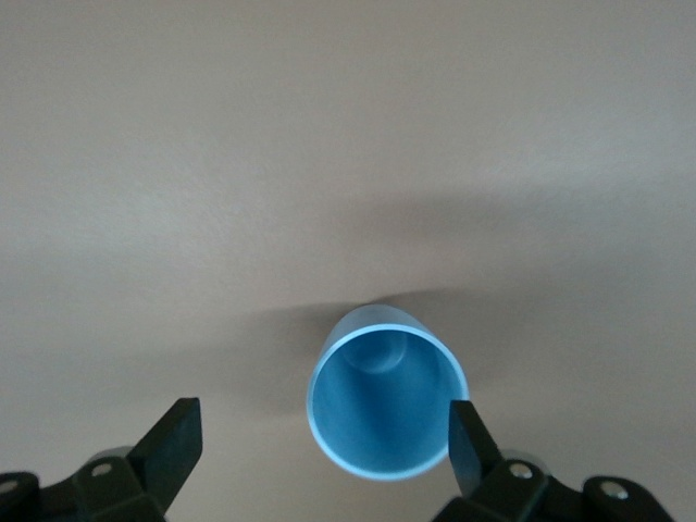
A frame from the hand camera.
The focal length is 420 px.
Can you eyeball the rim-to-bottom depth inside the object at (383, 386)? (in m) Approx. 0.10 meters
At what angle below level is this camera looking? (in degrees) Approx. 84°
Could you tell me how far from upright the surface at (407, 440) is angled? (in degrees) Approx. 9°
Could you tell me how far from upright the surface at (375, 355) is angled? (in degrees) Approx. 88°
